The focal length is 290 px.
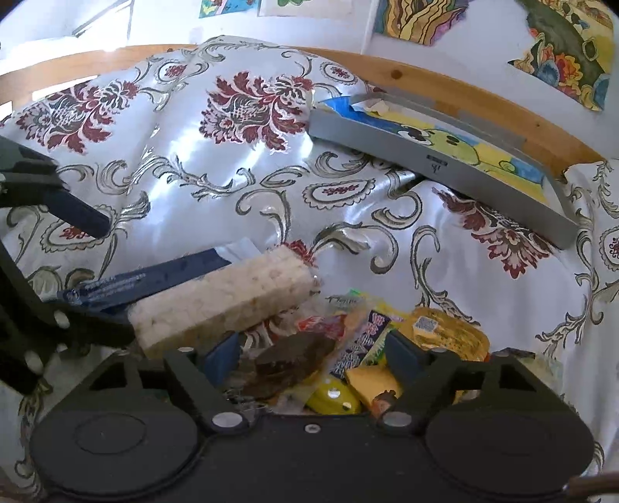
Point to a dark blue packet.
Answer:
(143,281)

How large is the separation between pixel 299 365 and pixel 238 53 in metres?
0.48

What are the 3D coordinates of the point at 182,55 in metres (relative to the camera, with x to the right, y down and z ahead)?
(-0.232, -0.375, 0.373)

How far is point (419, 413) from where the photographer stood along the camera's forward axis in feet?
0.18

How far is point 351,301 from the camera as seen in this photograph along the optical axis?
0.684ft

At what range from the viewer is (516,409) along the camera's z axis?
0.05 meters

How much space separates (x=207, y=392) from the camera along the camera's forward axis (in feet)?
0.21

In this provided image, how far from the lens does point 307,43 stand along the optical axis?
1.738 feet

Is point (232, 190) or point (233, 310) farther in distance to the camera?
point (232, 190)

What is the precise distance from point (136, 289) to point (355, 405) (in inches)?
6.00

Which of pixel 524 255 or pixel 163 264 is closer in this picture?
pixel 163 264

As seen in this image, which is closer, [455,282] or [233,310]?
[233,310]

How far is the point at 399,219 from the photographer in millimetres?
245

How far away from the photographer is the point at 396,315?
0.653ft

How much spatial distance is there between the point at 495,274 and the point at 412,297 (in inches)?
3.31

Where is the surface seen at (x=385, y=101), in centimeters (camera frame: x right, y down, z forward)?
(13.7, -31.2, 47.4)

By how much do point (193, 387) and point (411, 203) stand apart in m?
0.25

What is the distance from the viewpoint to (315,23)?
49.3cm
